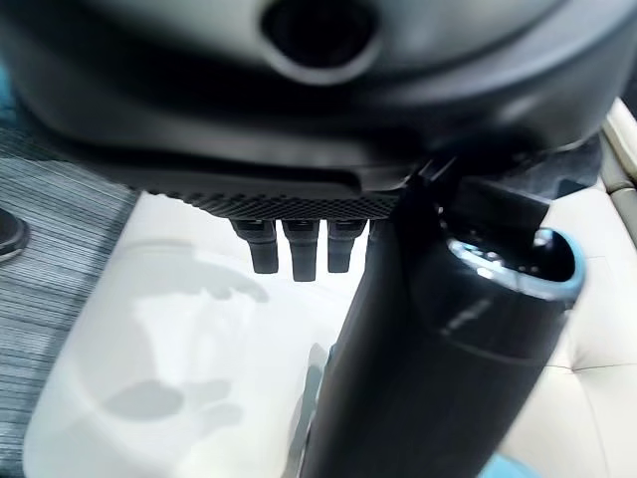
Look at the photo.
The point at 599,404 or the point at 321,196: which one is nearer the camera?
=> point at 321,196
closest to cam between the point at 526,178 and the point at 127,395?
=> point at 526,178
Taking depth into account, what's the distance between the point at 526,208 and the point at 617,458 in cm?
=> 67.8
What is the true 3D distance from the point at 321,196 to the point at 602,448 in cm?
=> 69.4
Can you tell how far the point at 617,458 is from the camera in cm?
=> 47.3
